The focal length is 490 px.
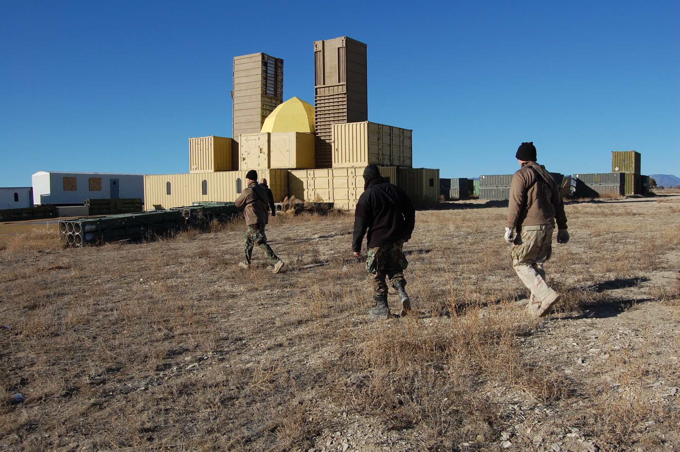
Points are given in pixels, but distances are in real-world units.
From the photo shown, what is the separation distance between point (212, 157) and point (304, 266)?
1779 cm

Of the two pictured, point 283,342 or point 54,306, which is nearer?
point 283,342

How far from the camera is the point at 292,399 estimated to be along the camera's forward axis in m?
3.51

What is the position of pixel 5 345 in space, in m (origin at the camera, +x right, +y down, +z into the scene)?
(-3.34, 1.20, 4.89)

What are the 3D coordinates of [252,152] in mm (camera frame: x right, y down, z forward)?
(-4361, -3636, 24219)

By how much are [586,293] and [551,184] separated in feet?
5.45

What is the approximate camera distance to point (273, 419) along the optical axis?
3.21 m

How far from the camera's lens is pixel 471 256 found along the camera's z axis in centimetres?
926

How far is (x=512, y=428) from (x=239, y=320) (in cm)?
346

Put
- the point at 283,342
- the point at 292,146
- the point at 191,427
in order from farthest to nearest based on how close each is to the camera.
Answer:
1. the point at 292,146
2. the point at 283,342
3. the point at 191,427

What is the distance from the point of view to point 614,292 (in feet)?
19.7

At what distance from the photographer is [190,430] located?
3.14m

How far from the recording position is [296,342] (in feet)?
15.6

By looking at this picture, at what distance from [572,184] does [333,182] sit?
2748 cm

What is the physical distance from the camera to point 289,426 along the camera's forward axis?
305 centimetres

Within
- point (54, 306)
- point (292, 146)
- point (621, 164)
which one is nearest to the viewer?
point (54, 306)

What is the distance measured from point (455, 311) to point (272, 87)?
24.3 m

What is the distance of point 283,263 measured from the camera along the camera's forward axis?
27.5ft

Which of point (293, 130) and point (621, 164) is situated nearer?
point (293, 130)

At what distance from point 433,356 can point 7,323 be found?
16.1ft

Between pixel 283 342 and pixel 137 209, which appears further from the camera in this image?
pixel 137 209

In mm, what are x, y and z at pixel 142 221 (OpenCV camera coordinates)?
(-5712, -133, 14125)

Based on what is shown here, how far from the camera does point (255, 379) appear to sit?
151 inches
